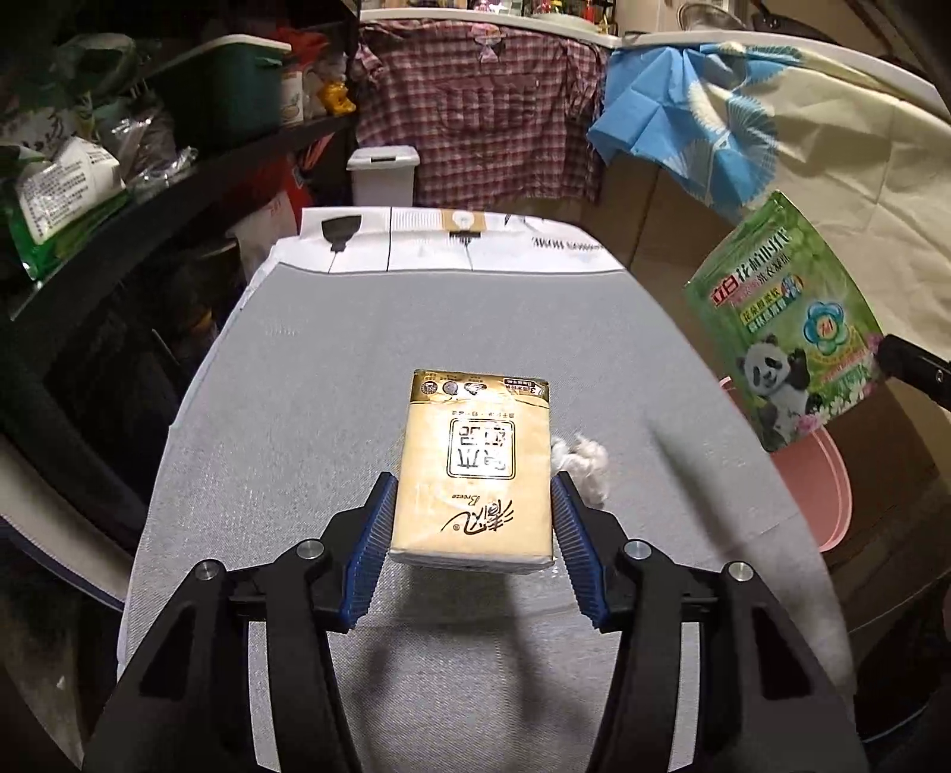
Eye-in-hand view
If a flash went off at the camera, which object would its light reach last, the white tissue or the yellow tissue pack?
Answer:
the white tissue
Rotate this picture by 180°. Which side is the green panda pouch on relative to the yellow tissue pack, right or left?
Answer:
left
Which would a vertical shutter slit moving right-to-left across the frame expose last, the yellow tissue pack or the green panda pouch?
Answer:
the yellow tissue pack
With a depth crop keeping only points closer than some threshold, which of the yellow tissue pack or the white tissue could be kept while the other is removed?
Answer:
the yellow tissue pack
